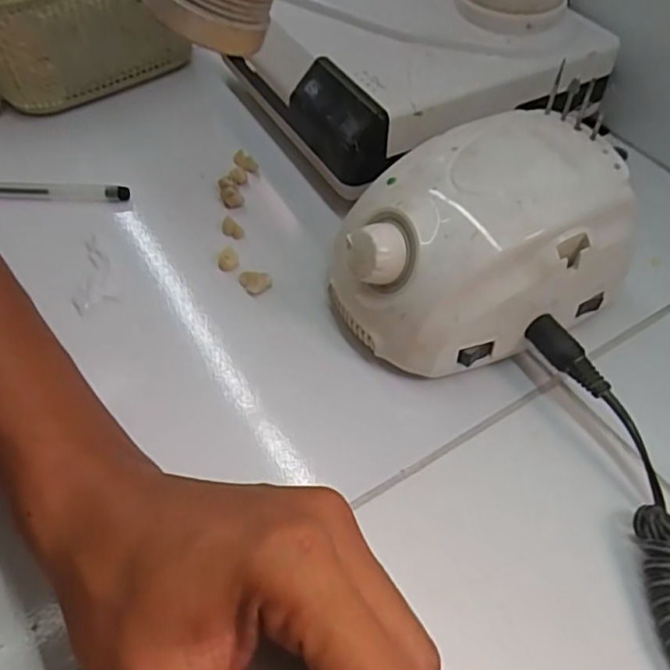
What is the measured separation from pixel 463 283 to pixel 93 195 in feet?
0.826

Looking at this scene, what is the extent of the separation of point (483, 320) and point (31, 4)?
0.344 metres

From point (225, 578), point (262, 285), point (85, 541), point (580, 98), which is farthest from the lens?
point (580, 98)

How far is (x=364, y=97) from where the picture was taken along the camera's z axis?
0.345 m

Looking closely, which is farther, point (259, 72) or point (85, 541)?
point (259, 72)

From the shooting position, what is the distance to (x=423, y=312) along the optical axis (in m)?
0.280

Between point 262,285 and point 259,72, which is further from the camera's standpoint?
point 259,72

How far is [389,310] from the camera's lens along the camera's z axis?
0.952ft

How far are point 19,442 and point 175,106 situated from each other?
0.344 metres

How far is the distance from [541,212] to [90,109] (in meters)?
0.359

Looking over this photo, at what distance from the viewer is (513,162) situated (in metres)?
0.284

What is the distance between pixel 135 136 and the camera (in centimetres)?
47.4

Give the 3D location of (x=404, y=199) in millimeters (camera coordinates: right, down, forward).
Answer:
(33, -64, 288)

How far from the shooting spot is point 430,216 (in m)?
0.277

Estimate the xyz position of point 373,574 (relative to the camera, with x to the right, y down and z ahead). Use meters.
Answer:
(0.012, 0.077, 0.193)

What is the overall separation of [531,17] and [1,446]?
37.1cm

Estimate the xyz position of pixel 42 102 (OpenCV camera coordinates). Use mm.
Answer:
(-212, -169, 437)

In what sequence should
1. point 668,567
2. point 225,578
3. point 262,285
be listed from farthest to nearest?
point 262,285 > point 668,567 > point 225,578

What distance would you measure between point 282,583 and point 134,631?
1.85 inches

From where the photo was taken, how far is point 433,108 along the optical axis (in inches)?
13.65

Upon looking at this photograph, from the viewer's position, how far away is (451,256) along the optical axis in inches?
10.63

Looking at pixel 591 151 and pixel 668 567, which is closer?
pixel 668 567

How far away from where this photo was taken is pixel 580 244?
0.910ft
